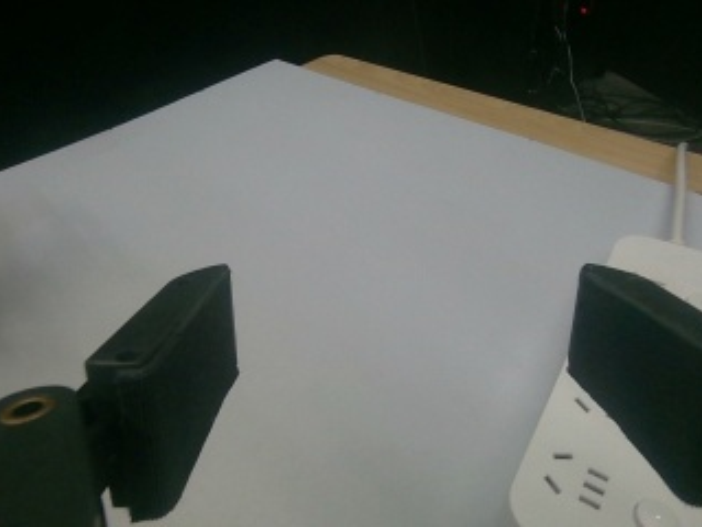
Question: Locate the strip and estimate the distance from the camera (centimetres). Answer in JSON.
Answer: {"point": [569, 446], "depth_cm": 20.1}

Question: The spot at pixel column 80, row 284 and the spot at pixel column 297, row 451: distance? (Unit: centimetres) Answer in JSON.
Answer: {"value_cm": 22.1}

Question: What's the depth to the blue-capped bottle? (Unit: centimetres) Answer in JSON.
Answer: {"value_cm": null}

